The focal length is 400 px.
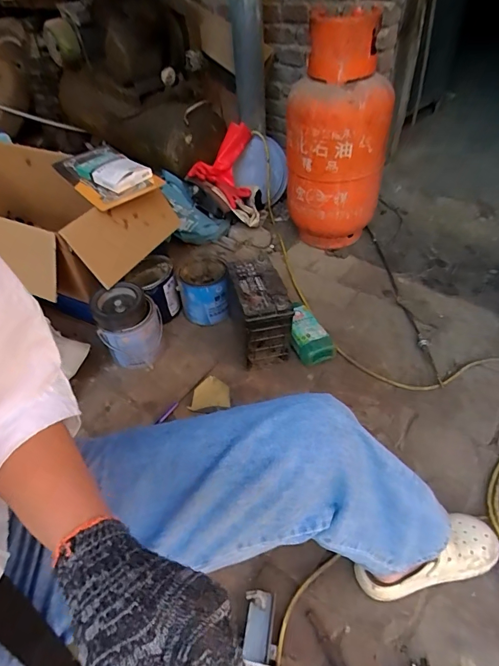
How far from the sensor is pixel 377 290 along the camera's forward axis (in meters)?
1.310

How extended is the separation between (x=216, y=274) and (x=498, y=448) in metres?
0.885

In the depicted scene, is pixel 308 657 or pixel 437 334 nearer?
pixel 308 657

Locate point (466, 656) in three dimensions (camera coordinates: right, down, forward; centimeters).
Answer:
(35.7, 53.2, 65.7)

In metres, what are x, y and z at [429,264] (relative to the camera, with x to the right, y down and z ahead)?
(0.614, -0.233, 1.373)

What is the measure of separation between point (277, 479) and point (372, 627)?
49.1 centimetres

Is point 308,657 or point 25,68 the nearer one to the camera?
point 308,657

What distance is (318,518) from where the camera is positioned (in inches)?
18.20

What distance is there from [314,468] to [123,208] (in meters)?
0.940

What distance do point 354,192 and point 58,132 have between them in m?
1.654

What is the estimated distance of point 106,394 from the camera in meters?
1.091

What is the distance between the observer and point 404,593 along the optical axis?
707mm

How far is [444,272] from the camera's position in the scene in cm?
134.9

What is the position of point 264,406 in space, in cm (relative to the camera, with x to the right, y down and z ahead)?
(1.8, 8.5, 45.9)

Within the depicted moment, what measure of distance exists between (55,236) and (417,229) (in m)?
1.283

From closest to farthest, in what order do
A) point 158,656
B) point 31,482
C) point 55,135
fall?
point 158,656 < point 31,482 < point 55,135

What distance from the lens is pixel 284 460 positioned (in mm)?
421

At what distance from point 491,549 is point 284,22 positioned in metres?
1.980

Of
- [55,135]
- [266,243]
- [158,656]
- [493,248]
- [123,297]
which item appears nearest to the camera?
[158,656]

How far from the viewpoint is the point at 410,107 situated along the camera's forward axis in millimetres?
1715

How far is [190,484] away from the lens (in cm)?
41.9

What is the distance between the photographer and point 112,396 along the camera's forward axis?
3.556ft

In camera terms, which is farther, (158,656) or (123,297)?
(123,297)
